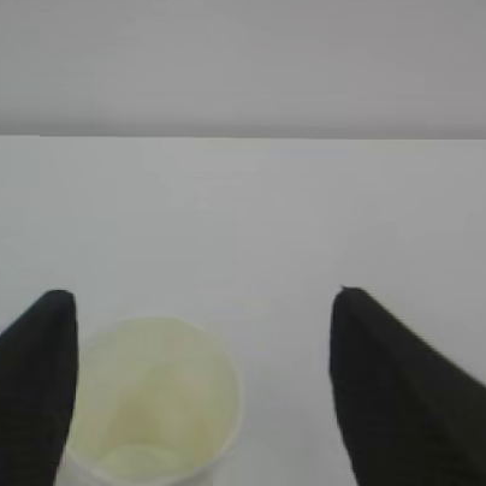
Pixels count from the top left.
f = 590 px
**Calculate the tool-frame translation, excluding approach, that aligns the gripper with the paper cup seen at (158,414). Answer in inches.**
It's 0.7in to the left and 4.8in down.

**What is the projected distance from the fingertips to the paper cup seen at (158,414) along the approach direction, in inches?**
About 4.4in.

